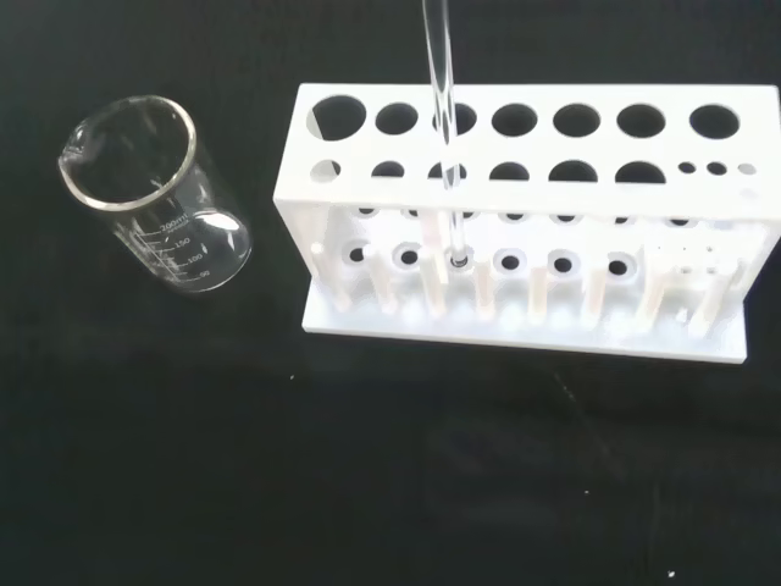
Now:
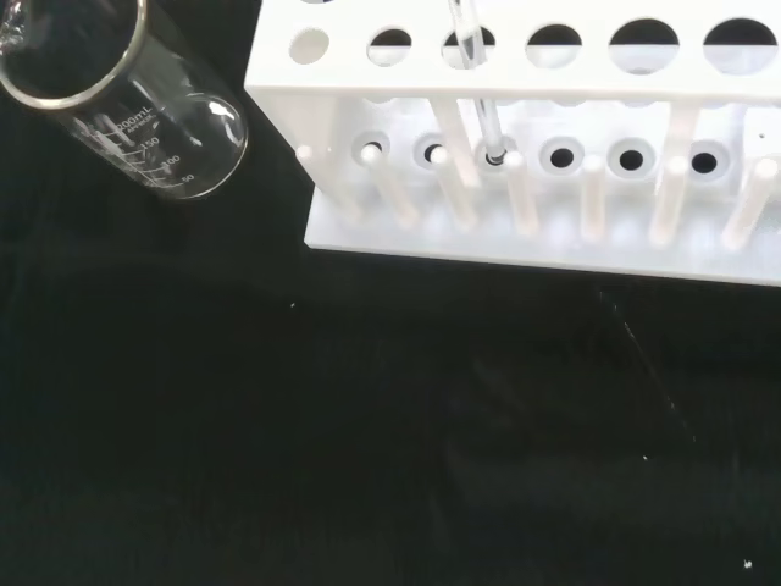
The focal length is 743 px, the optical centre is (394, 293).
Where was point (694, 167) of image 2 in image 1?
[611, 270]
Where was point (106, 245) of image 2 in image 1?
[125, 331]
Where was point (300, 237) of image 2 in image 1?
[298, 322]
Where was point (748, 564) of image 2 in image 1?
[671, 574]
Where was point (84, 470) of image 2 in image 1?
[102, 526]
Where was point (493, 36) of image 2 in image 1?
[466, 171]
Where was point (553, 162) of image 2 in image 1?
[503, 266]
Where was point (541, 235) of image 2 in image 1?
[497, 320]
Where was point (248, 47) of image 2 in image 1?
[251, 171]
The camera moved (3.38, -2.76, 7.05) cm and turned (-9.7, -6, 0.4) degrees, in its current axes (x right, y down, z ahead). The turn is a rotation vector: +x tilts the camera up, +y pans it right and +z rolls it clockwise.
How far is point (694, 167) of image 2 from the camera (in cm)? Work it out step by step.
Same point in image 1: (611, 270)
Lens distortion: small
Without the rotation = (611, 270) rotated by (9.7, 6, -0.4) degrees = (703, 137)
Shift in y = 137 - 167 = -30 px
Pixels from centre = 137 - 293 = -156 px
Depth = (focal length * move down - pixels from centre * move ahead) / shift = (743 * (-2.76) - (-156) * 7.05) / (-30) = (-2050.68 - (-1099.8)) / (-30) = -950.88 / (-30) = 31.7 cm
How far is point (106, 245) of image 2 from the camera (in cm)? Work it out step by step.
Same point in image 1: (125, 331)
Lens distortion: small
Without the rotation = (125, 331) rotated by (9.7, 6, -0.4) degrees = (209, 207)
Shift in x = 209 - 106 = 103 px
Pixels from centre = 209 - 394 = -185 px
Depth = (focal length * move right - pixels from centre * move ahead) / shift = (743 * 3.38 - (-185) * 7.05) / 103 = (2511.34 - (-1304.25)) / 103 = 3815.59 / 103 = 37.0 cm
